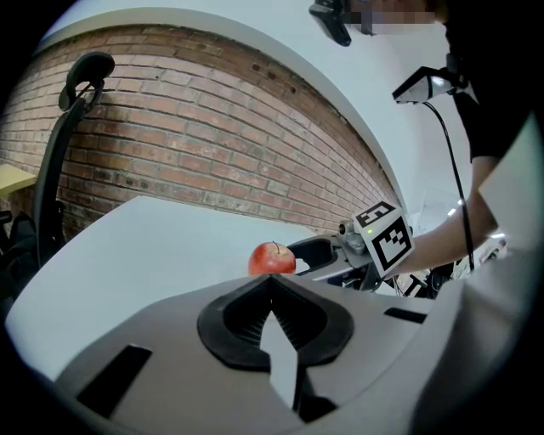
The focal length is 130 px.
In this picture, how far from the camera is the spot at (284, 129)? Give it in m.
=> It's roughly 0.509m from the lens.
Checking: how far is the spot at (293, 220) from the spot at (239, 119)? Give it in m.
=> Estimated: 0.553m.
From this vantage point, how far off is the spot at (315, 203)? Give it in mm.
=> I'd estimate 745mm.
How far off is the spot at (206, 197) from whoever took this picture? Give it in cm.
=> It's about 47.3cm away.
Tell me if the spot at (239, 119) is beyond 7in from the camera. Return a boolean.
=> True
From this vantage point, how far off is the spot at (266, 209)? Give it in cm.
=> Looks like 61.0cm.
